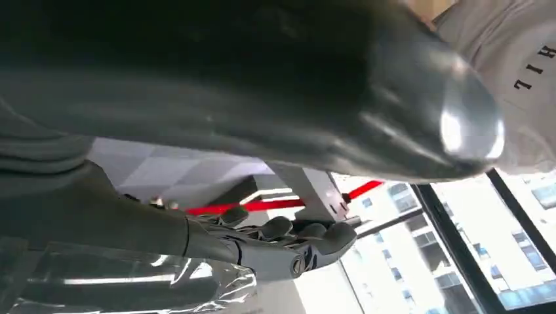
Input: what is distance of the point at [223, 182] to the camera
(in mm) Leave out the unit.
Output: 3053
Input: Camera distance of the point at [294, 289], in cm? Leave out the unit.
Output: 267.5
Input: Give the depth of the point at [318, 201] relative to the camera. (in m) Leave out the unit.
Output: 1.188
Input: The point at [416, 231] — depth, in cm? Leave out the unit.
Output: 314.6
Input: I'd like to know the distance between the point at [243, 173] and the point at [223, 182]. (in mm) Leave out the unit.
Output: 235
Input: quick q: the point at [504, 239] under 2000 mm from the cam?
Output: No
